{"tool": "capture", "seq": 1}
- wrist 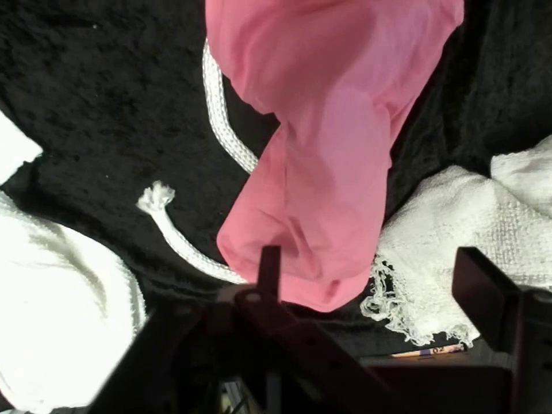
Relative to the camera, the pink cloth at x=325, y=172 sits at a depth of 9.3 inches.
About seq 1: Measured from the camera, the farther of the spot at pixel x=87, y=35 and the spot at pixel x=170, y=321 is the spot at pixel x=87, y=35.
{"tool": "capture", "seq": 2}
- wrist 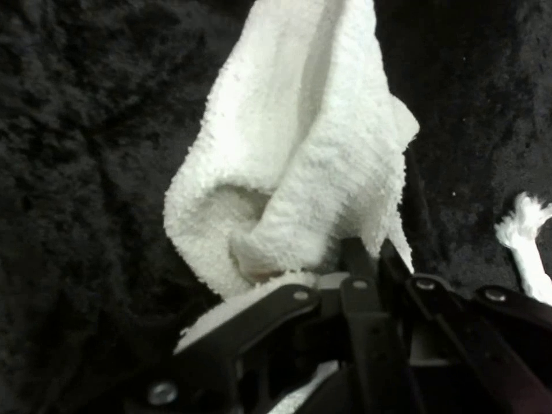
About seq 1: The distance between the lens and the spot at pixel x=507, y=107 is 12.6 inches.
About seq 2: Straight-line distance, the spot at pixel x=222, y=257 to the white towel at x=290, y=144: 2.0 inches.
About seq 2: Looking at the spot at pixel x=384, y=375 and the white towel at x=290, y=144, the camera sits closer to the spot at pixel x=384, y=375.
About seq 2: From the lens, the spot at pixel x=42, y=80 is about 5.7 inches away.
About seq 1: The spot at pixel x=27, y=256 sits 12.8 inches from the camera.
